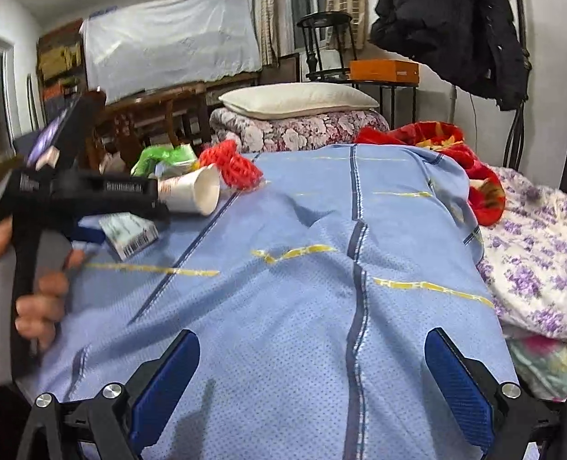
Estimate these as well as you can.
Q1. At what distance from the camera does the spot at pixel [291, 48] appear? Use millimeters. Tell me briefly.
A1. 2539 millimeters or so.

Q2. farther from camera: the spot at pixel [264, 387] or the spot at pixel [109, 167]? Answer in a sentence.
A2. That would be the spot at pixel [109, 167].

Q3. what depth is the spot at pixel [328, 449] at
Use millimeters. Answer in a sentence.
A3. The camera is 89 millimeters from the spot at pixel [328, 449].

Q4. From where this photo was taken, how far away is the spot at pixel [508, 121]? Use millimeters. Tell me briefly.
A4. About 916 millimeters.

